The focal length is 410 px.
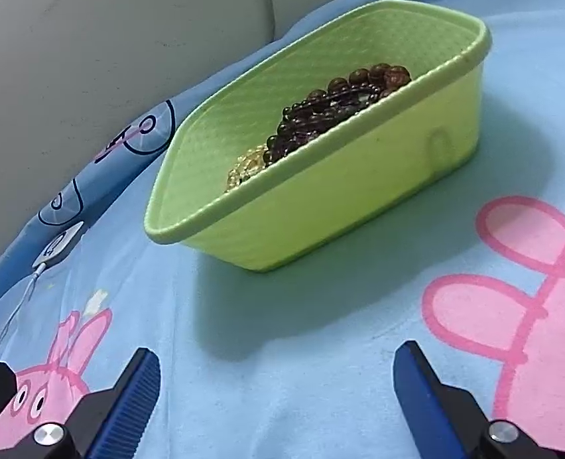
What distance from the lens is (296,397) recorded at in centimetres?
13.4

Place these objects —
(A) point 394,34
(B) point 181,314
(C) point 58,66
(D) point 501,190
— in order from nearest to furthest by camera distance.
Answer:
(D) point 501,190 → (B) point 181,314 → (A) point 394,34 → (C) point 58,66

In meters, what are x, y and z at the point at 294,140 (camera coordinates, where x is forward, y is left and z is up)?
(0.230, -0.007, 0.051)

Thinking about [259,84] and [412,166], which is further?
[259,84]

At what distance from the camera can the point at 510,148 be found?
15.6 cm

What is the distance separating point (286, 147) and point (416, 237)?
0.103m

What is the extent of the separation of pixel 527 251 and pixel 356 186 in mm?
71

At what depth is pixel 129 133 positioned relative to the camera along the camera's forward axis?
420 mm

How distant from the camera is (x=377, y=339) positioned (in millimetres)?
133

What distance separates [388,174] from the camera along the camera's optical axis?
0.160 m

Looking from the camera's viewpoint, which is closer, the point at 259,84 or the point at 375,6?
the point at 375,6

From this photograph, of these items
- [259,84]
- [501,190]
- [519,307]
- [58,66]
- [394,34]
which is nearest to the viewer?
[519,307]

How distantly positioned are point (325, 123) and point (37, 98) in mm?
367

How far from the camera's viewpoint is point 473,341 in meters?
0.111

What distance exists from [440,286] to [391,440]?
5.5 centimetres

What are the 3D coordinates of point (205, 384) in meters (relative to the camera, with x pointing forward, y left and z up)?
(0.163, 0.033, -0.066)

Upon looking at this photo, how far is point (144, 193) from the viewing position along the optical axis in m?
0.386

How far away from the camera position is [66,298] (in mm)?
329

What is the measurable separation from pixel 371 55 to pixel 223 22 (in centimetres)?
20.4

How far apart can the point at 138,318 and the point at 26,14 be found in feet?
1.216

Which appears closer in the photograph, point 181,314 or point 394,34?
point 181,314

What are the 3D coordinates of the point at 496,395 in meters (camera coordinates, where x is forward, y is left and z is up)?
(0.096, -0.060, -0.046)

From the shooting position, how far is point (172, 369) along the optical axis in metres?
0.182
